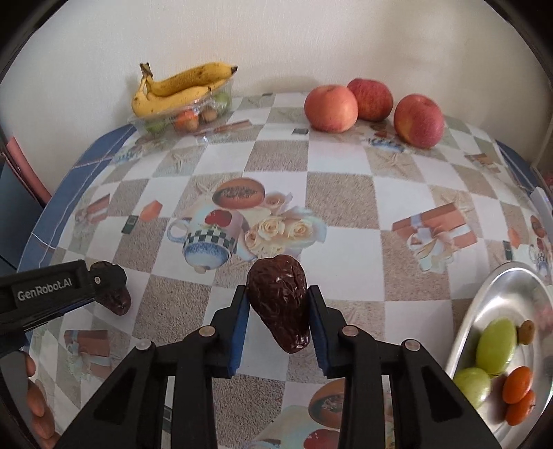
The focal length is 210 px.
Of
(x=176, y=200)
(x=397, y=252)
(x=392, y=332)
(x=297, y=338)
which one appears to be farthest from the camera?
(x=176, y=200)

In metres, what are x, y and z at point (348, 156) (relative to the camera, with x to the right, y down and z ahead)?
(0.079, -0.087, 0.206)

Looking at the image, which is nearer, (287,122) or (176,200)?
(176,200)

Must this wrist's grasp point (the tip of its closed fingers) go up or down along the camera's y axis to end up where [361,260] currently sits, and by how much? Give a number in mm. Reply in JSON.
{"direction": "up", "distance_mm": 19}

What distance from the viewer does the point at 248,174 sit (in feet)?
0.682

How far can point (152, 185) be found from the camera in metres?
0.223

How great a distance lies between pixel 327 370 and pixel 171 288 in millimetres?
139

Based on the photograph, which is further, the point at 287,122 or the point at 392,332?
the point at 287,122

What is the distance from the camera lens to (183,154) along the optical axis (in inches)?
9.72

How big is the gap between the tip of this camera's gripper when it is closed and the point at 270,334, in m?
0.028

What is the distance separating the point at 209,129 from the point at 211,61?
0.554ft

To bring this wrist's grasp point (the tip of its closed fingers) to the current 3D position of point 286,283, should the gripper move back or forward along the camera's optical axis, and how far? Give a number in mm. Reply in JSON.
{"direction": "back", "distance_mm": 35}

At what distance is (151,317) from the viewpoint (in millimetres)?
142

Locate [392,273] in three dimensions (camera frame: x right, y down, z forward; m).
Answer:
(0.088, 0.027, 0.141)

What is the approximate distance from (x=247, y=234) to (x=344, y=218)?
8.1 cm

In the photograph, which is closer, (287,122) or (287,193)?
(287,193)

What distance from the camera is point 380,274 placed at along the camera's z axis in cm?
14.2

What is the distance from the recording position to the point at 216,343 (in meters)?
0.070

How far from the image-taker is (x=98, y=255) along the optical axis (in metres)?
0.181

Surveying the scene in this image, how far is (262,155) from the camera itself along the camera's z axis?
22.2 centimetres

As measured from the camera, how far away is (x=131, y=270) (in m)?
0.167

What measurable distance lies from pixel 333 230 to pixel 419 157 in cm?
16.4

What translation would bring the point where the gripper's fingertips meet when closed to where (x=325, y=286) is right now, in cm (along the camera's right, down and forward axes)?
(3.4, -0.2, 1.5)

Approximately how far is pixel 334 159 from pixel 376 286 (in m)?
0.135

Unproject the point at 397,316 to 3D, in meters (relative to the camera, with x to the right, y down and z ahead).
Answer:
(0.086, 0.056, 0.125)

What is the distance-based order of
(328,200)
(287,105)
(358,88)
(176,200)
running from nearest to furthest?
(328,200), (176,200), (358,88), (287,105)

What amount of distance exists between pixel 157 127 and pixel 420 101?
412mm
